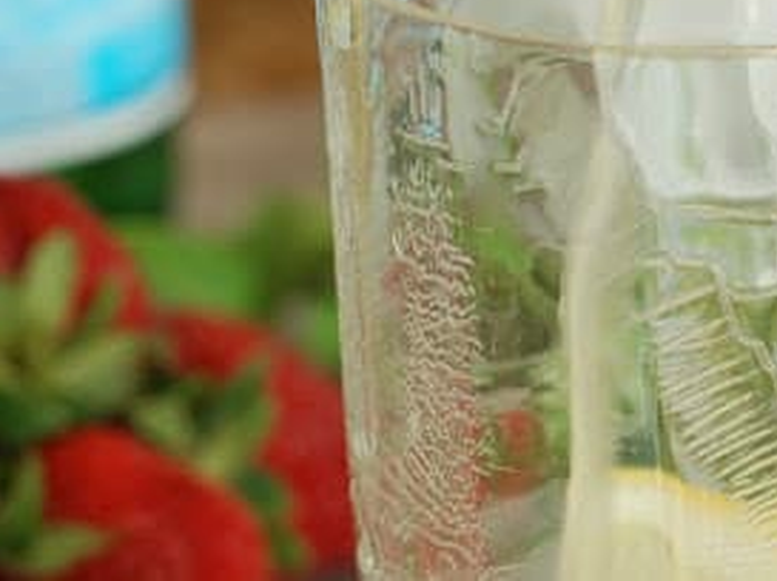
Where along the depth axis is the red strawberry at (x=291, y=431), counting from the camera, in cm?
That's 50.4 centimetres.
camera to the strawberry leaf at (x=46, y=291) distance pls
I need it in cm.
It's 48.3 centimetres away.
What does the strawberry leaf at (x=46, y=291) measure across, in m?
Probably around 0.007 metres.
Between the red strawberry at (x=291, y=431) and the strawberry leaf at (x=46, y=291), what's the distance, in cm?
Best guess: 3.7 centimetres.
